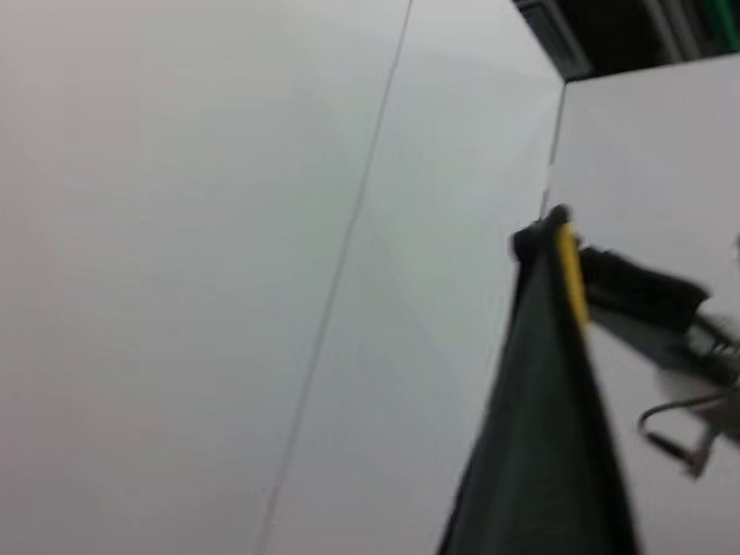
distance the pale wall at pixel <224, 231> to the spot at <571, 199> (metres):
0.68
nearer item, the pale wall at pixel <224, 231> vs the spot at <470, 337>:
pale wall at pixel <224, 231>
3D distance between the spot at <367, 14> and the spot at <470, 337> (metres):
0.40
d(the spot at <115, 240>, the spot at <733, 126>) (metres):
0.88
